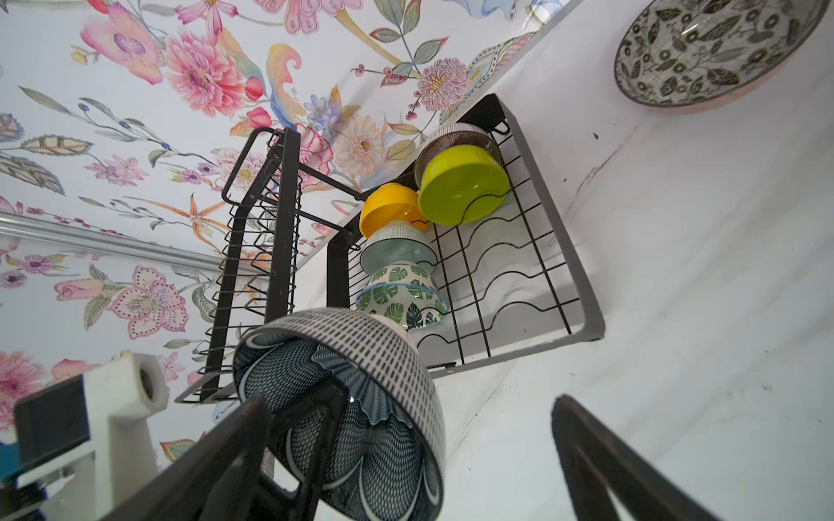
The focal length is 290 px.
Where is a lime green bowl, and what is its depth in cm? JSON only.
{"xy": [464, 187], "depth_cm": 39.2}
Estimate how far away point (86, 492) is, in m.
0.133
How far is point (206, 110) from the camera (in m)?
0.491
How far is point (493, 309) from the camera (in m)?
0.349
